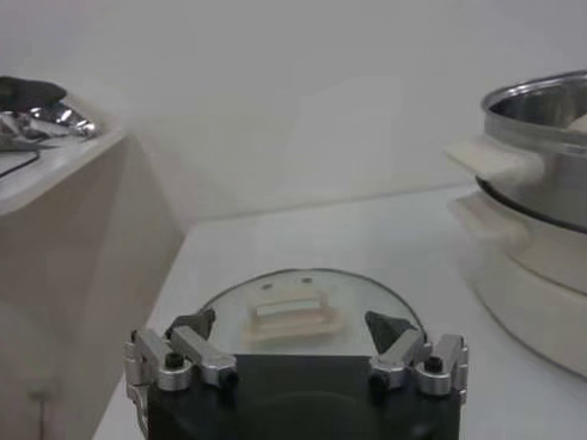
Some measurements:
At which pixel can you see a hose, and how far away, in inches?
hose not visible
Estimate depth: pixel (508, 379).
14 in
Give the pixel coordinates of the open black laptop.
not in view
